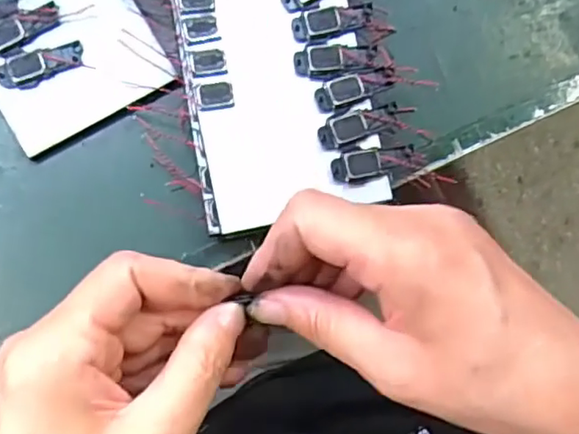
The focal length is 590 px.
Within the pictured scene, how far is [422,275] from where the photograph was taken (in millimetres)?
186

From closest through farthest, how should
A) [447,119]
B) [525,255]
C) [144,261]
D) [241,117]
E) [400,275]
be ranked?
[400,275] → [144,261] → [241,117] → [447,119] → [525,255]

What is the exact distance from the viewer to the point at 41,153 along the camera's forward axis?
0.919 feet

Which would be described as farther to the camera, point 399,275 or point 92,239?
point 92,239

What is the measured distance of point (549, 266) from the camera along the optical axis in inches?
41.15

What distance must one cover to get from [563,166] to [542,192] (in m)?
0.062

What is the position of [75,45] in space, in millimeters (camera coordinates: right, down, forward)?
(-103, -83, 283)

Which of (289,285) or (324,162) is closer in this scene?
(289,285)

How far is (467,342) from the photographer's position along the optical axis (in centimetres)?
18.7

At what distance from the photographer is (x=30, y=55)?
0.912ft

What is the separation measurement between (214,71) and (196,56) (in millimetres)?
10

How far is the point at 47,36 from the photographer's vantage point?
28.1cm

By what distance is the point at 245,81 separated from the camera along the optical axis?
0.273 m

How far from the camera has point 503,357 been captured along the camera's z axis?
0.186 metres

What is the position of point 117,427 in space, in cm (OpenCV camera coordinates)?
(-5.6, 6.8, 19.2)

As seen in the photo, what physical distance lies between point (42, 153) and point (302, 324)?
0.503ft

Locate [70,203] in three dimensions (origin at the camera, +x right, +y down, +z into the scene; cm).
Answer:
(-10.5, -0.7, 28.2)

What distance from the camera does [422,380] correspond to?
196 mm

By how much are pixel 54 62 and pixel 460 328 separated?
219 mm

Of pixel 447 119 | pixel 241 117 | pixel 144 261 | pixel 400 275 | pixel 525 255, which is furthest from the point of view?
pixel 525 255

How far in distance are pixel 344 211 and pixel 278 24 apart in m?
0.123

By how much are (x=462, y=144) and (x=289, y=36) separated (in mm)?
105
